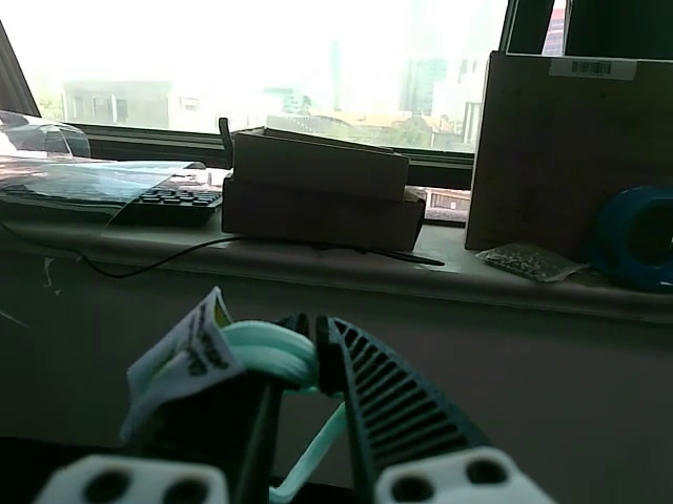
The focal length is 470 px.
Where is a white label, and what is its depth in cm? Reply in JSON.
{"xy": [562, 67], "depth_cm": 42.3}
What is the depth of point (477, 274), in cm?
44.0
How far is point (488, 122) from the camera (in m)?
0.450
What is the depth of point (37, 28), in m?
0.780
